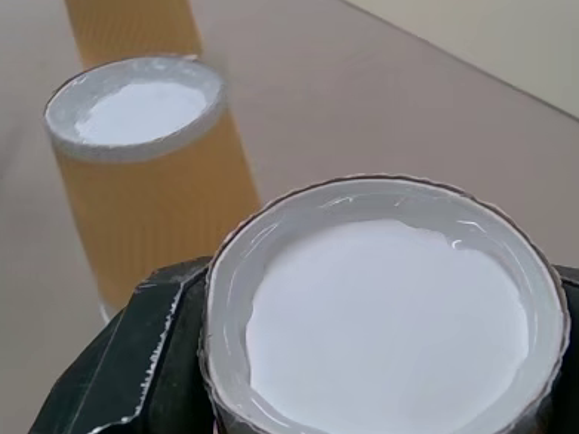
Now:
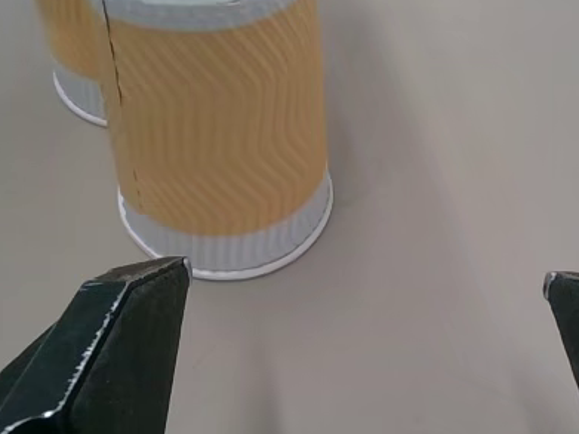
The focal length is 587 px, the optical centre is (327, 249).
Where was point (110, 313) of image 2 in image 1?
on the gripper
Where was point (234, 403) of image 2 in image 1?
out of view
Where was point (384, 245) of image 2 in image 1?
out of view
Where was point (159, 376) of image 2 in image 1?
on the gripper
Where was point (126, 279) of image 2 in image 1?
on the gripper
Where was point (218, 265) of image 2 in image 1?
out of view
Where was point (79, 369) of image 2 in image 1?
on the gripper
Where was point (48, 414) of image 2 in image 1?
on the gripper
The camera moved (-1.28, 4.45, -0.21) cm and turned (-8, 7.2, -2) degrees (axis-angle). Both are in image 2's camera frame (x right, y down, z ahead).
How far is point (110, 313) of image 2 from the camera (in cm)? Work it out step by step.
Same point in image 1: it moves with the camera, so can't triangulate
Depth ≈ 7.0 cm
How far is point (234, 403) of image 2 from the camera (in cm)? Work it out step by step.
Same point in image 1: out of view, so can't triangulate
Depth ≈ 17.2 cm
